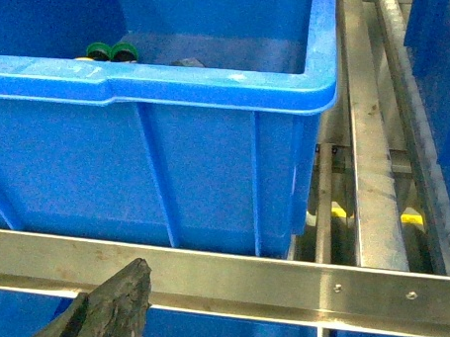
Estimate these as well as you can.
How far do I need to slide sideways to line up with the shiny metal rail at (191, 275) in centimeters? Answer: left 6.5 cm
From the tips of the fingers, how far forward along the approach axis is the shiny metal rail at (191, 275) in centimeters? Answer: 13.2 cm
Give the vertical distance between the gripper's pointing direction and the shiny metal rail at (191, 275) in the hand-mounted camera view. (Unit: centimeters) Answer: down 12.4 cm
